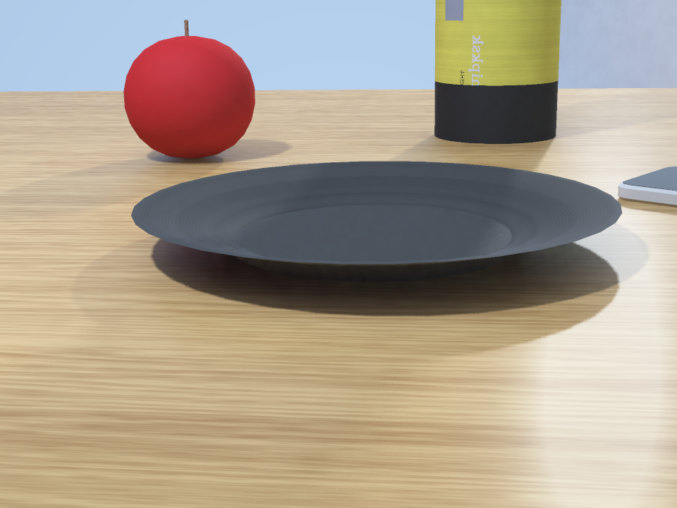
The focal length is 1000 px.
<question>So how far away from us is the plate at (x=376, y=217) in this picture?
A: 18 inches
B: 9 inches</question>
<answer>A</answer>
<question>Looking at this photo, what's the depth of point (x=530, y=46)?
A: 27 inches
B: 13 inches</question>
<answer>A</answer>
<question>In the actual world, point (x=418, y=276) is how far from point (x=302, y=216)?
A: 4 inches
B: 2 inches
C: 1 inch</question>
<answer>A</answer>
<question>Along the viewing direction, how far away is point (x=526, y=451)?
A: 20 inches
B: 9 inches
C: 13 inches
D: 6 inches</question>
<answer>B</answer>
